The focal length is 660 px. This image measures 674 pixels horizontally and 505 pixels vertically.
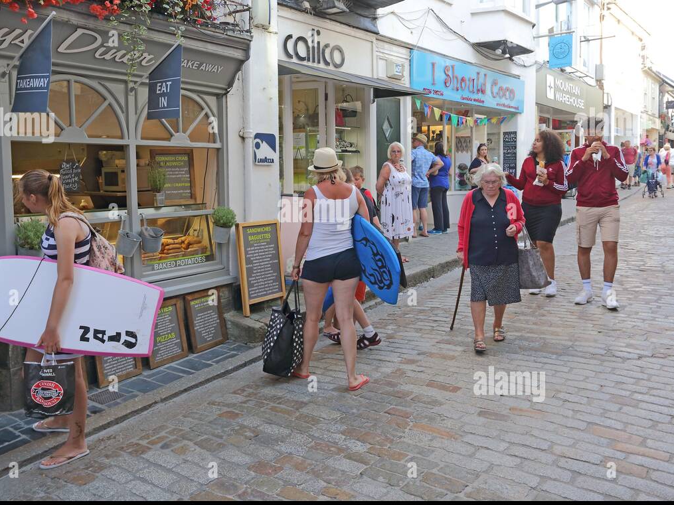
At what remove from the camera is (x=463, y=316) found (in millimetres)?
7560

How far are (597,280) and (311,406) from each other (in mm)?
5774

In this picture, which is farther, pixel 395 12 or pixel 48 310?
pixel 395 12

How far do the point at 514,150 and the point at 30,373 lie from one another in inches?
630

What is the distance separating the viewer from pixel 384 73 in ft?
37.5

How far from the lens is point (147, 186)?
644cm

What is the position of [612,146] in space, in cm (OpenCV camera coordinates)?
(316, -121, 768)

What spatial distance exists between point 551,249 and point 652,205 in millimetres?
15000

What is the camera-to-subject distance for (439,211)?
43.3ft

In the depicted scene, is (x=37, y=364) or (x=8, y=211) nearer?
(x=37, y=364)

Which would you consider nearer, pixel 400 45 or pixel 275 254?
pixel 275 254

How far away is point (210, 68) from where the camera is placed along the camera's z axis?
662 centimetres

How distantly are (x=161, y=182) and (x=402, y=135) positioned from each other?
6842mm

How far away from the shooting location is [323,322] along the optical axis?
7171 mm

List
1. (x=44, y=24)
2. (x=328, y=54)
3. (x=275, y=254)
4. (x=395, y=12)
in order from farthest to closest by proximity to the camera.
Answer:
(x=395, y=12)
(x=328, y=54)
(x=275, y=254)
(x=44, y=24)

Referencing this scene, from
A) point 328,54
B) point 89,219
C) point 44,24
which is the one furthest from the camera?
point 328,54

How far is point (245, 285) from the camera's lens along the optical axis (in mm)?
6964

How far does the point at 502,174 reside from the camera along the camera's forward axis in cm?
624

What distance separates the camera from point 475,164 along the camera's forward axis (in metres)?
15.2

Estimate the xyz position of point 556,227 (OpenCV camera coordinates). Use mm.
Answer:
(2596, -300, 7935)

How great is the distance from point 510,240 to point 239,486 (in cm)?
358

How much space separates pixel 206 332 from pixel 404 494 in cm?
348

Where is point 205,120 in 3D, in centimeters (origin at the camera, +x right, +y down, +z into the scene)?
(-140, -141, 699)
